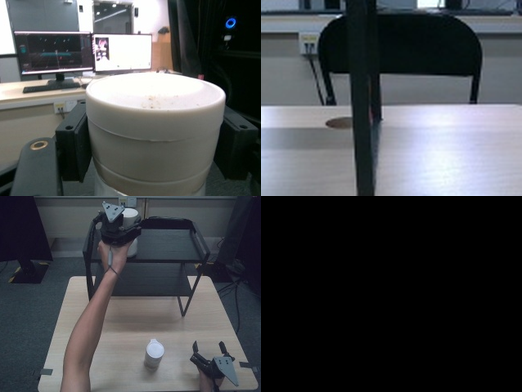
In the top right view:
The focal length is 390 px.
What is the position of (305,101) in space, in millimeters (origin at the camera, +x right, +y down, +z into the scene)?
(-323, 16, 1488)

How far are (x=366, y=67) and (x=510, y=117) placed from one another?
291 mm

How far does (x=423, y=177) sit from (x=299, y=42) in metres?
1.233

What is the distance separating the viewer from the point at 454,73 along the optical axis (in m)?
0.990

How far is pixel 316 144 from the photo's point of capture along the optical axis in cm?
37.3

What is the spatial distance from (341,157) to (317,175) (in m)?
0.040

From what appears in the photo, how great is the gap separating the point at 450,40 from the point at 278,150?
66.6 cm

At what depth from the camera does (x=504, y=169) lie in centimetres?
30.3

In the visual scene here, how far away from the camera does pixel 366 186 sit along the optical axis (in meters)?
0.247

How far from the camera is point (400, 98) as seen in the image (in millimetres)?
1481

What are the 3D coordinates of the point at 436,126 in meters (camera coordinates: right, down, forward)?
(0.049, 0.032, 0.424)

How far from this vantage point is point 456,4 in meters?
1.875

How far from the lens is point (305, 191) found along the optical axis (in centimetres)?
27.1

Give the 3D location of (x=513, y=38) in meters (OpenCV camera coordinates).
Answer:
(0.450, -0.216, 1.447)

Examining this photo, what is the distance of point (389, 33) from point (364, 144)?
0.743m

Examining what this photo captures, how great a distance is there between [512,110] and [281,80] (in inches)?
44.47

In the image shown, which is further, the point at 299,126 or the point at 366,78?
the point at 299,126

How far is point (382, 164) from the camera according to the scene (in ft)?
1.048

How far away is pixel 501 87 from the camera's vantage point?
1.484 m
